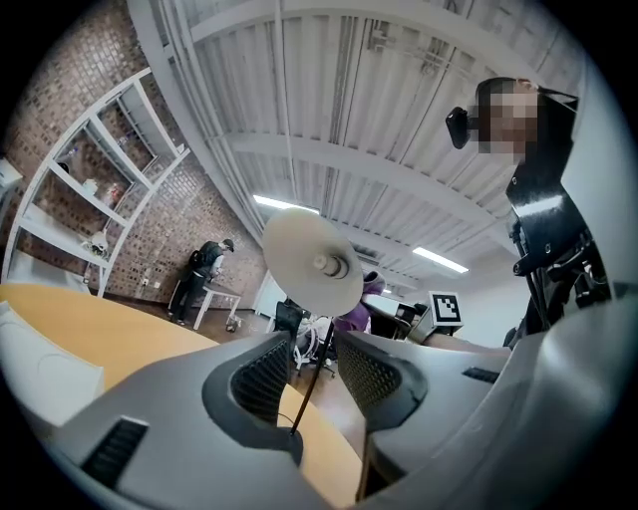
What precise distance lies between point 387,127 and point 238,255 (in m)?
4.00

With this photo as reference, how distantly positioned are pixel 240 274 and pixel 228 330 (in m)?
1.85

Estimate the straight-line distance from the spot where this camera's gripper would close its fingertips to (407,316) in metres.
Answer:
0.20

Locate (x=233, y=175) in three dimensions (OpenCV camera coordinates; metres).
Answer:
(-1.431, -1.314, 2.223)

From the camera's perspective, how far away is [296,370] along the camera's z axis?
6.396 ft

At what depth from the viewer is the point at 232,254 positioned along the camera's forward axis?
3.44 m

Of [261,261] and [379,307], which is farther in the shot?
[261,261]

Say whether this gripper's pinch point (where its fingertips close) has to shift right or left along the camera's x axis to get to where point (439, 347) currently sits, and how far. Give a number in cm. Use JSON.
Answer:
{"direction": "right", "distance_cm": 18.1}

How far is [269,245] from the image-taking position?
18.1cm

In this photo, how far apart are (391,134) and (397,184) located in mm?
591

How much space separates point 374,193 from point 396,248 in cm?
149.8

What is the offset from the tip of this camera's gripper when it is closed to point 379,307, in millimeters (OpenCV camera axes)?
(106, 48, 143)

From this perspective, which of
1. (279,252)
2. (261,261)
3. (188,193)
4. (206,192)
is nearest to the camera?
(279,252)

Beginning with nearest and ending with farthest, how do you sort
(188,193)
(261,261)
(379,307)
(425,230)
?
(379,307) → (188,193) → (425,230) → (261,261)

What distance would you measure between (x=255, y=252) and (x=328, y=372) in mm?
3795

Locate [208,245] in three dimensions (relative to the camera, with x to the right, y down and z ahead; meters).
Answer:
(-1.693, -0.101, 2.050)

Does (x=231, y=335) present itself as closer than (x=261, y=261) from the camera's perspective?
Yes

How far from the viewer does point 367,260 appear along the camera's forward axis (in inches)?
154.80

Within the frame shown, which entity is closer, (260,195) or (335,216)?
(260,195)

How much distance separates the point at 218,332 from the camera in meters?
2.19

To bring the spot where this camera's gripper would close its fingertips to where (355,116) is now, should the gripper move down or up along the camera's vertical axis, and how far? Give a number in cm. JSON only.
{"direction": "up", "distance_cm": 155.3}

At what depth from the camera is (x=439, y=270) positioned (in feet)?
10.11

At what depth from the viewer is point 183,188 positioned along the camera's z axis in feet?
5.57

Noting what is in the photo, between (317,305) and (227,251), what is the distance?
3668 millimetres

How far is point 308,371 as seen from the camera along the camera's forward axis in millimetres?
2059

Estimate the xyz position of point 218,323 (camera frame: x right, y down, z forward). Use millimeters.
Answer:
(-1980, 1441, 2540)

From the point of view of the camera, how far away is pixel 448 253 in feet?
8.98
